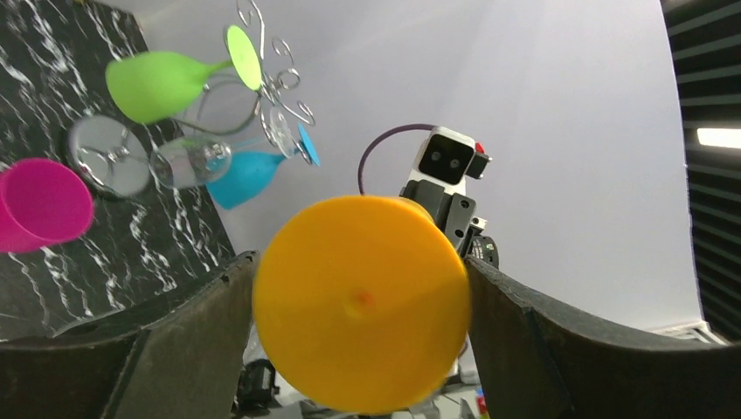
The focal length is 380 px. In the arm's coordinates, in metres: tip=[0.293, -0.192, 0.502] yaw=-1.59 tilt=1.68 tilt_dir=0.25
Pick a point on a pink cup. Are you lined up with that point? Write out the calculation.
Pink cup: pixel (47, 213)
Spot straight below the gripper: left of the picture
Gap right in the picture ≈ -0.017 m (measured parallel to the ground, though from here the point appears right of the landing spot)
Gap up in the picture ≈ 0.215 m
Picture right, in the arm's axes = (cos(yaw), sin(yaw)) = (cos(-1.59), sin(-1.59)) = (-0.019, -1.000)
Picture up, in the arm's axes = (-sin(yaw), cos(yaw)) = (1.000, -0.019)
Move = gap right * picture right + gap up * picture up = -0.017 * (-0.019, -1.000) + 0.215 * (1.000, -0.019) = (0.215, 0.013) m
Goal = tip + move = (0.293, -0.192) + (0.215, 0.013) = (0.508, -0.179) m
Distance to move = sqrt(0.215^2 + 0.013^2) = 0.215 m
Lined up (within 0.02 m)? 0.215 >= 0.02, so no
